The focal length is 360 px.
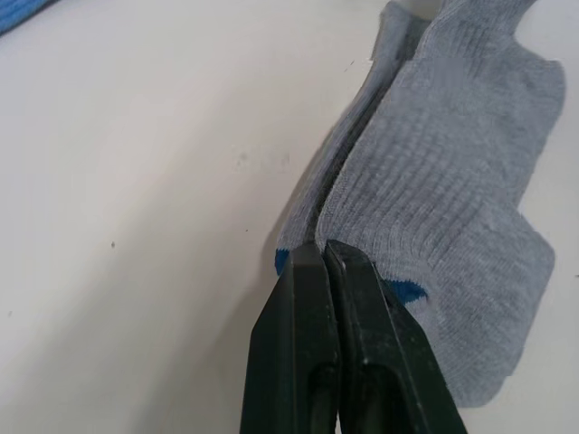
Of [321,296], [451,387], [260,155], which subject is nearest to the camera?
[321,296]

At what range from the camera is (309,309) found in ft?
0.209

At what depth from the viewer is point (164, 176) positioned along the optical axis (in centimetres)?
12.9

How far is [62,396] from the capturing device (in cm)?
9.9

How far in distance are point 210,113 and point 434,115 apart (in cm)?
8.5

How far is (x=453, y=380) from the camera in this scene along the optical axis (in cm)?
9.7

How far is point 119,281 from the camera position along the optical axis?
0.372 ft

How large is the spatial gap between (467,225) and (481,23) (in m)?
0.097

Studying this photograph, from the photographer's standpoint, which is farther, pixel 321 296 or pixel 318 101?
pixel 318 101

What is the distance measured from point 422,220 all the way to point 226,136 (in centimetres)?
7.8

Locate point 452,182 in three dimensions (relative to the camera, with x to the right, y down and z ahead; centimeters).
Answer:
(5.1, -1.1, 11.1)

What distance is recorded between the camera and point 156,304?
111mm

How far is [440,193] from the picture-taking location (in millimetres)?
109

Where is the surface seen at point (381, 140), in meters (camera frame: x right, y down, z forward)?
(0.029, -0.024, 0.114)

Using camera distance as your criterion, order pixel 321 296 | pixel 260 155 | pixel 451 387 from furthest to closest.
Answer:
1. pixel 260 155
2. pixel 451 387
3. pixel 321 296

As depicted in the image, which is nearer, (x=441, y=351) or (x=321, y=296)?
(x=321, y=296)

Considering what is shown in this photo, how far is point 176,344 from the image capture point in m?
0.107

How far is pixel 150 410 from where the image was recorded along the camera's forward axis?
0.099 m

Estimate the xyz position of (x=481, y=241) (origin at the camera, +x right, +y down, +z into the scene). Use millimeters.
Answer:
(59, 8, 108)

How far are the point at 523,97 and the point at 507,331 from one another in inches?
3.85

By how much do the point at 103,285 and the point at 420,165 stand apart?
0.107 meters

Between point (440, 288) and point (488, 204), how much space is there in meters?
0.033
